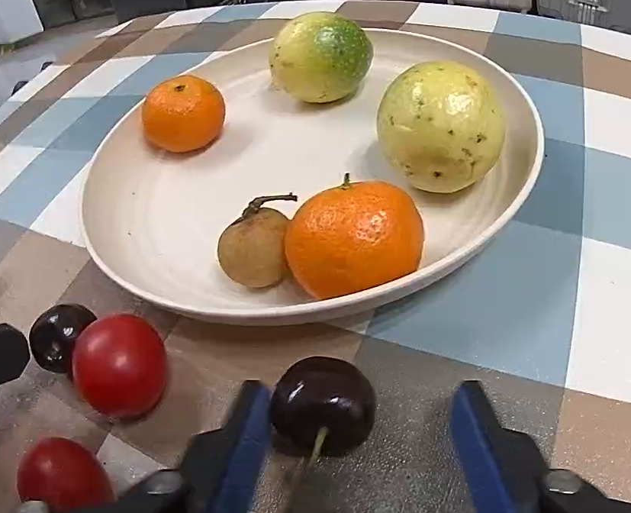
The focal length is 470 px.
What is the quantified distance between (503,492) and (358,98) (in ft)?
0.680

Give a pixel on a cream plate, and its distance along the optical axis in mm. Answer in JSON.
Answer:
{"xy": [156, 210], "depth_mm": 204}

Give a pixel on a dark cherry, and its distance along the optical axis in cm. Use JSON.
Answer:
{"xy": [323, 406], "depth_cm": 11.1}

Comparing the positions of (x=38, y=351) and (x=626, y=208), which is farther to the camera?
(x=626, y=208)

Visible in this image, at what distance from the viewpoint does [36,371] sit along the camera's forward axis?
0.523ft

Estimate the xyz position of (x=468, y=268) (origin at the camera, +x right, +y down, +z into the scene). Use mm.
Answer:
(53, 4, 157)

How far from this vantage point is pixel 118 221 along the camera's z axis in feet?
0.623

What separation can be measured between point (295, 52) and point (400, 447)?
178mm

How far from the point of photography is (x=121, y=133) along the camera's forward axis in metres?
0.217

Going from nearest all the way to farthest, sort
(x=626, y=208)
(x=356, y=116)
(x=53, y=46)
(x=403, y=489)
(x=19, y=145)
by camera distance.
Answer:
1. (x=403, y=489)
2. (x=626, y=208)
3. (x=356, y=116)
4. (x=19, y=145)
5. (x=53, y=46)

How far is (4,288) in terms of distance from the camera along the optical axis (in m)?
0.197

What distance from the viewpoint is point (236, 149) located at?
22.5 centimetres

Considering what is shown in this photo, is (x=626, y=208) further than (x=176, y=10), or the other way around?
(x=176, y=10)

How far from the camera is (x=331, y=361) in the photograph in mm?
122

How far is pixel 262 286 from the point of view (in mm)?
154

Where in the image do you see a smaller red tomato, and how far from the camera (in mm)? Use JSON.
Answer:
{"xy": [64, 473], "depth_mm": 103}

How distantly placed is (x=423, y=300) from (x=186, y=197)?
11.7 cm

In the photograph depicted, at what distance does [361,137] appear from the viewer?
0.700 feet

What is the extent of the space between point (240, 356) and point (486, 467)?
9.0 centimetres

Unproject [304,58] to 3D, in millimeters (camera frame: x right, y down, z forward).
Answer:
(-7, -94, 208)
